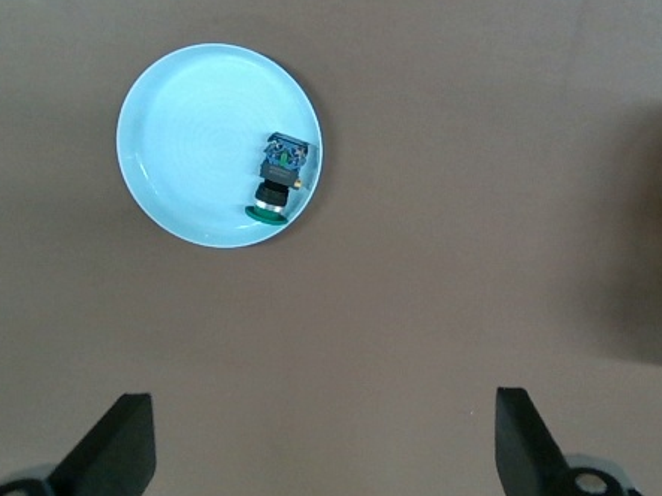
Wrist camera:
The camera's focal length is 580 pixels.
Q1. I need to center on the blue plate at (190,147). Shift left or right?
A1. Left

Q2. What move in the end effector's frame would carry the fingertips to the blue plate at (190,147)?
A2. Left 14.9 centimeters / up 6.1 centimeters / forward 36.9 centimeters

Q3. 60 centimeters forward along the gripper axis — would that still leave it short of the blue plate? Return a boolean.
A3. False

